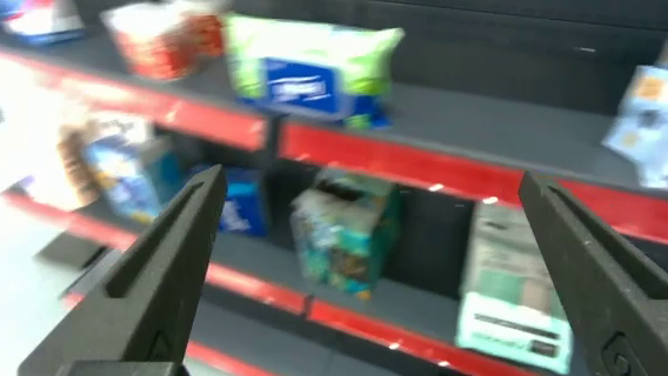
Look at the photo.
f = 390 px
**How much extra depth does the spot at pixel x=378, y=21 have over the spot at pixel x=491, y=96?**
15.7 centimeters.

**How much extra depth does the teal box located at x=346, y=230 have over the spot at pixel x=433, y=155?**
20.1 centimeters.

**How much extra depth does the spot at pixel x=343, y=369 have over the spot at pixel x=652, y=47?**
46.7 centimeters.

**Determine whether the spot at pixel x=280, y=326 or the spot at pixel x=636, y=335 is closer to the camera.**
The spot at pixel x=636, y=335.

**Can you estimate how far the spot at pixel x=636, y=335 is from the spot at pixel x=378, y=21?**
66.5 centimeters.

